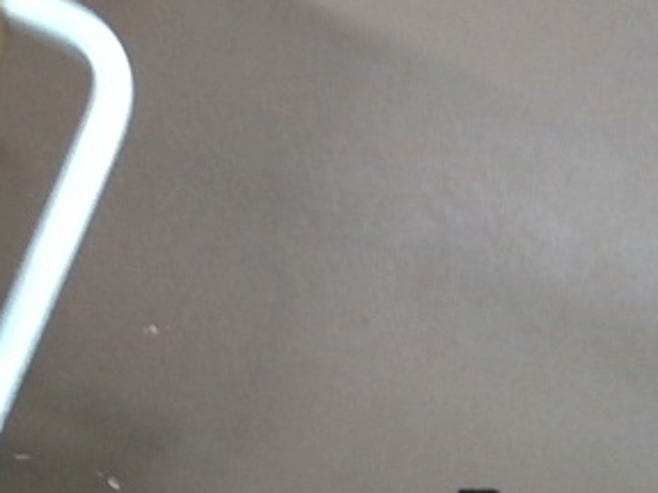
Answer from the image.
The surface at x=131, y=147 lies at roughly 31.1 cm from the camera.
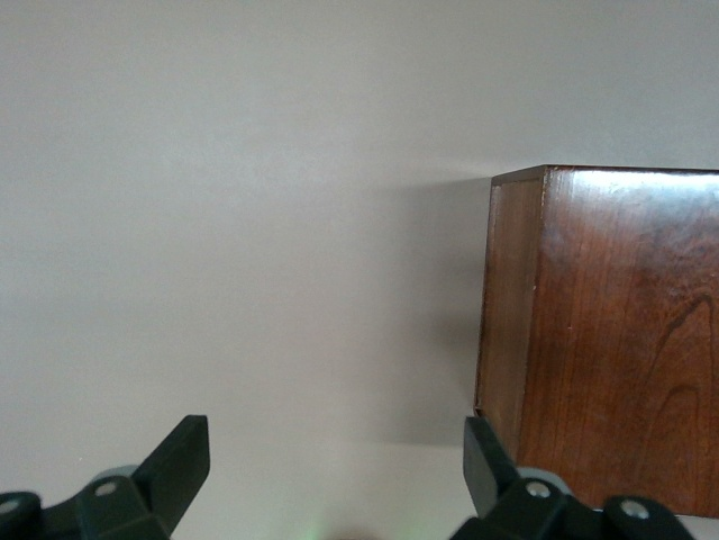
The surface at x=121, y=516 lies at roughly 9.6 cm from the camera.
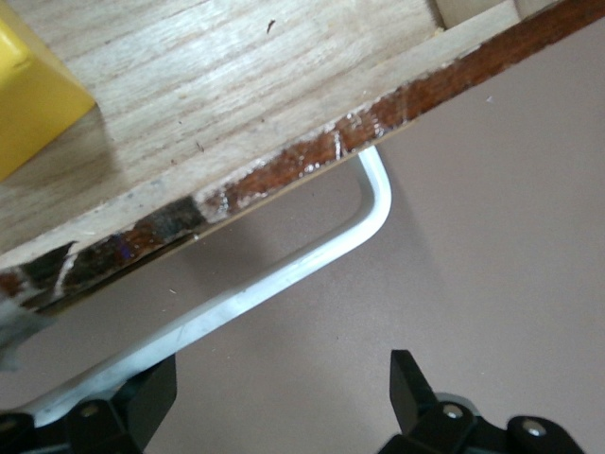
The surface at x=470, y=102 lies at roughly 29.9 cm from the camera.
